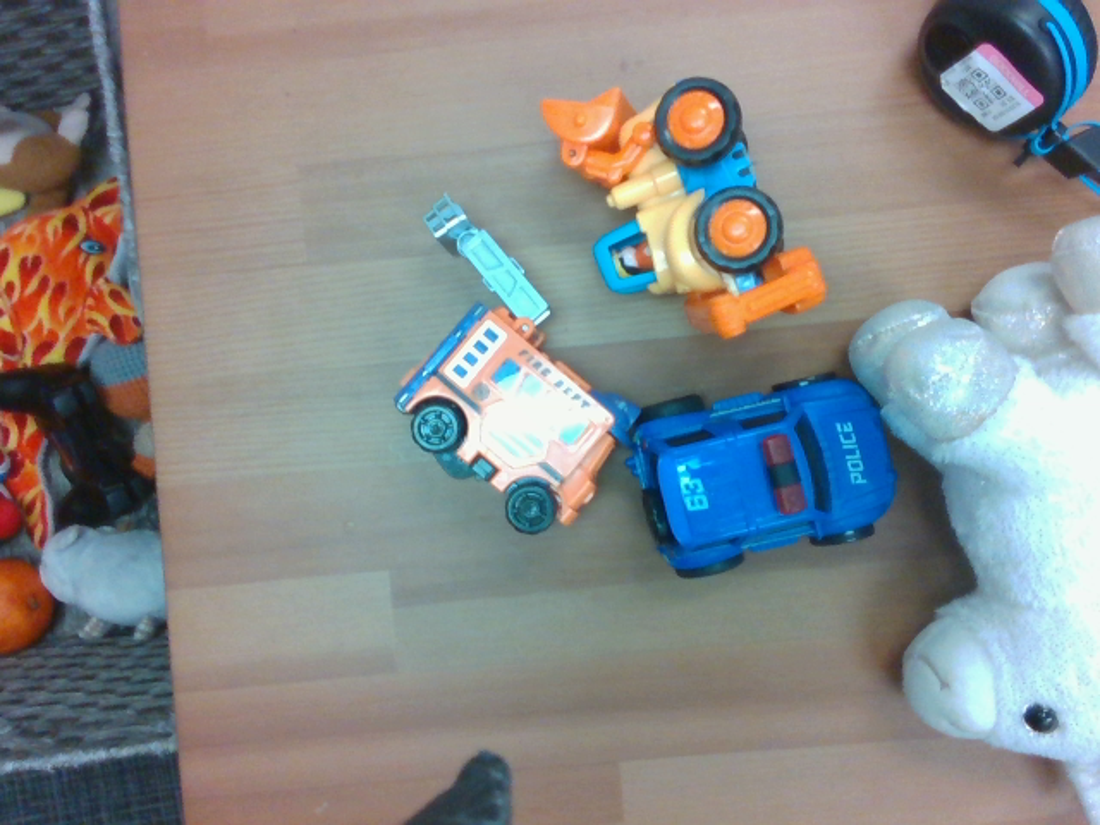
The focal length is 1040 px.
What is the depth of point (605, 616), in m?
0.425
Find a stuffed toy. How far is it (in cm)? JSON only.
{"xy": [40, 145], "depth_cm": 76.3}
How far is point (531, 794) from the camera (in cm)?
42.3
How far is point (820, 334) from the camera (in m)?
0.425
